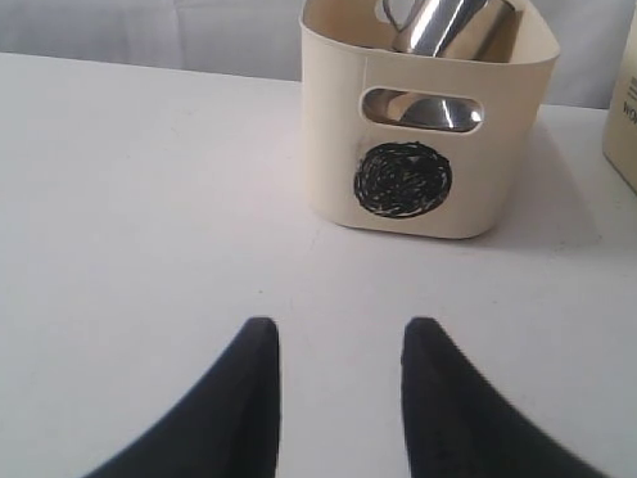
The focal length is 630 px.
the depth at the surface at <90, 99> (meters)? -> 0.639 meters
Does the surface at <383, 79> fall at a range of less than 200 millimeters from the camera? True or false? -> false
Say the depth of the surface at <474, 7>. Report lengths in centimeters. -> 50.4 centimeters
